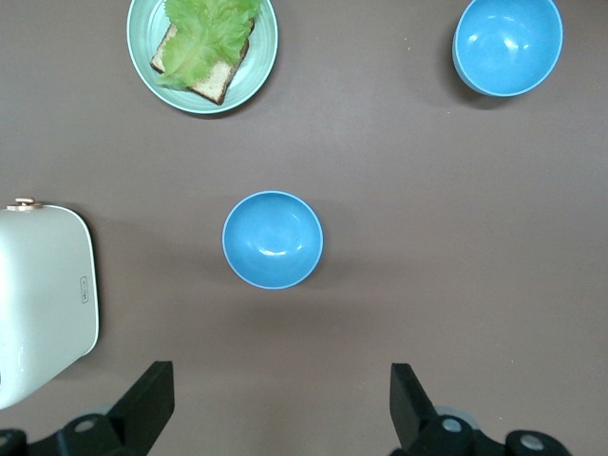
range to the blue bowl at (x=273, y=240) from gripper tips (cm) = 37.9
